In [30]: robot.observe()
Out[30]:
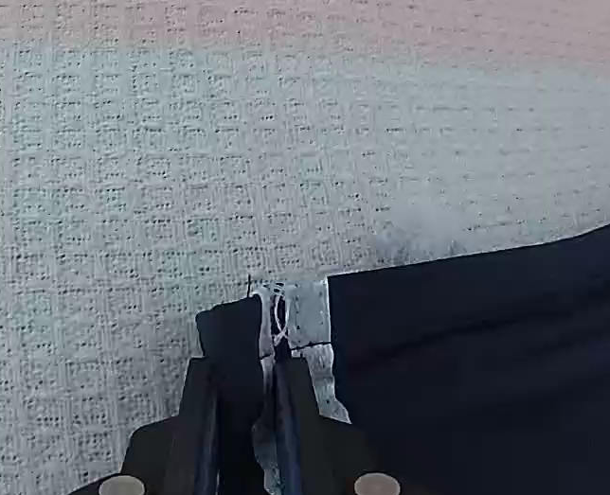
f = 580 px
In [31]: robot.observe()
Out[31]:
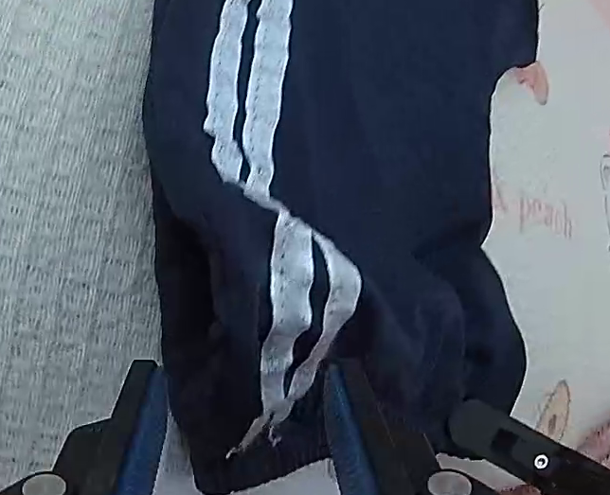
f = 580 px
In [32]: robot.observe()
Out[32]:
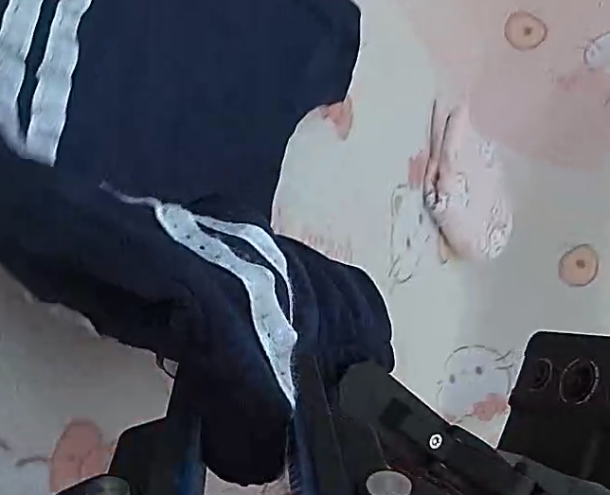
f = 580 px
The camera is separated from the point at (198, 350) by 107 millimetres.
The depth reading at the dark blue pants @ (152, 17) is 183 millimetres.
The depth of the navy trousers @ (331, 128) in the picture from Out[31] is 188 millimetres.
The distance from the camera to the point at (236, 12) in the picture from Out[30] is 154 millimetres.
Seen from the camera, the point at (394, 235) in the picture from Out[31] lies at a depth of 206 millimetres.
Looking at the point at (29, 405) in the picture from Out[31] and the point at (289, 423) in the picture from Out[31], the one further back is the point at (289, 423) in the picture from Out[31].
